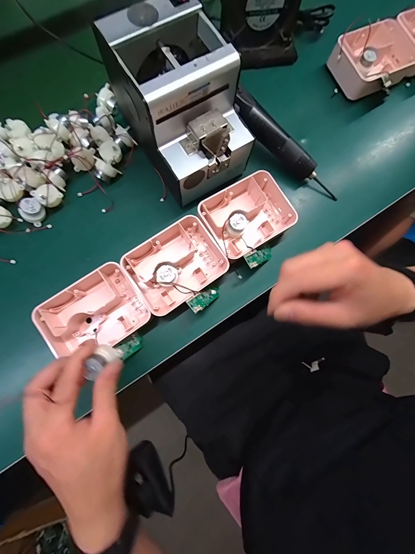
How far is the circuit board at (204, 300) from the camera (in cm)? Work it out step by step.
Edge pixels: (190, 309), (216, 290)
True size across the line of sight ≈ 4.6 cm
Size in pixels = √((216 − 190)² + (309 − 290)²) = 32 px
Focal length ≈ 240 px
Depth = focal length × true size / size in pixels = 240 × 4.6 / 32 = 34.5 cm
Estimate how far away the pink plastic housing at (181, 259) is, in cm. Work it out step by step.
Edge pixels: (138, 288), (213, 238)
True size across the line of sight ≈ 13.2 cm
Size in pixels = √((213 − 138)² + (288 − 238)²) = 90 px
Depth = focal length × true size / size in pixels = 240 × 13.2 / 90 = 35.2 cm
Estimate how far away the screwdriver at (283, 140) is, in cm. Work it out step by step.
Edge pixels: (234, 98), (335, 201)
True size across the line of sight ≈ 23.0 cm
Size in pixels = √((335 − 234)² + (201 − 98)²) = 144 px
Depth = focal length × true size / size in pixels = 240 × 23.0 / 144 = 38.3 cm
